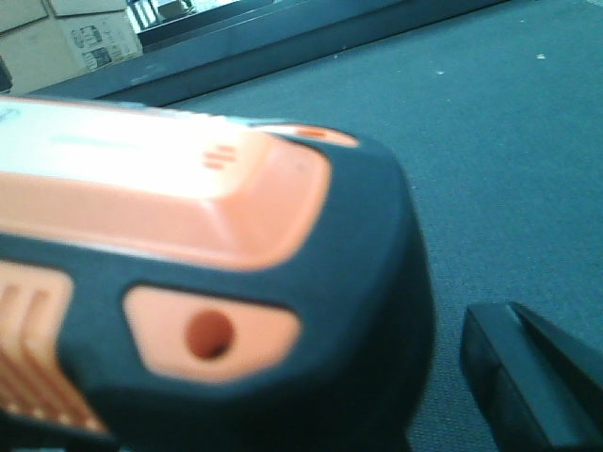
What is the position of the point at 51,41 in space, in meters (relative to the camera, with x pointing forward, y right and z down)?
(0.730, -0.380, -0.260)

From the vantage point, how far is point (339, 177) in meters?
0.069

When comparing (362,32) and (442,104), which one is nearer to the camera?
(442,104)

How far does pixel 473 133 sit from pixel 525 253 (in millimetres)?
143

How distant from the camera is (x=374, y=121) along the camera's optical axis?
1.440ft

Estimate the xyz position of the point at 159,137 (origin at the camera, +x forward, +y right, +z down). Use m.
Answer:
(0.076, -0.022, -0.012)

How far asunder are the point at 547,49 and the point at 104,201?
495 millimetres

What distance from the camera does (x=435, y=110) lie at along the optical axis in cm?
42.2

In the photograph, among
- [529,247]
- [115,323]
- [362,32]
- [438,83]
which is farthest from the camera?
[362,32]

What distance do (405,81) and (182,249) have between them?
1.552 ft

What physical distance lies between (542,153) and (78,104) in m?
0.318

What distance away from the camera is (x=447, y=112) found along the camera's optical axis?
0.414 metres

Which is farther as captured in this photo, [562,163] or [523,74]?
[523,74]

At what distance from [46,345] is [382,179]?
0.048 meters

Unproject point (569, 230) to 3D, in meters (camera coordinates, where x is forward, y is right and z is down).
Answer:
(0.264, 0.151, 0.011)

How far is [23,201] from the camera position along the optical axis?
6.4 cm

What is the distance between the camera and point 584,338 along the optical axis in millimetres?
210

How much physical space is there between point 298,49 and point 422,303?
0.615 metres

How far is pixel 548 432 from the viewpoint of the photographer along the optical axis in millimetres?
72

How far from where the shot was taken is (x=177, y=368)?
52 mm

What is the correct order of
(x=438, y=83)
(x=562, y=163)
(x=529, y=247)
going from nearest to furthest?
(x=529, y=247) → (x=562, y=163) → (x=438, y=83)

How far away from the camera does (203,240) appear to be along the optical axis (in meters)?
0.061
